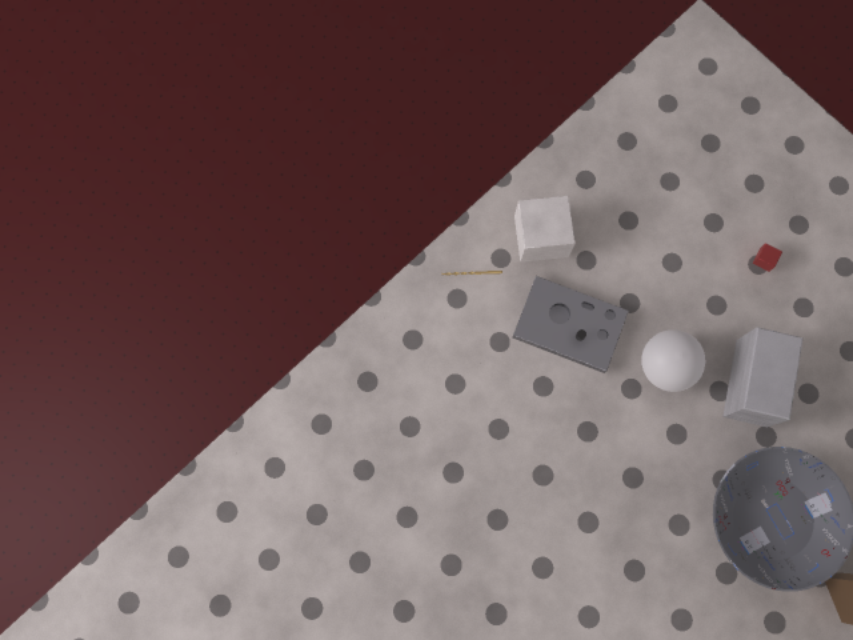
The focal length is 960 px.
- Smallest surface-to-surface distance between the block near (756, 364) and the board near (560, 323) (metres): 0.11
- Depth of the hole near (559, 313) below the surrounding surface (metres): 0.01
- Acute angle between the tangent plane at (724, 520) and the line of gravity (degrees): 45
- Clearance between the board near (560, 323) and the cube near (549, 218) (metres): 0.02
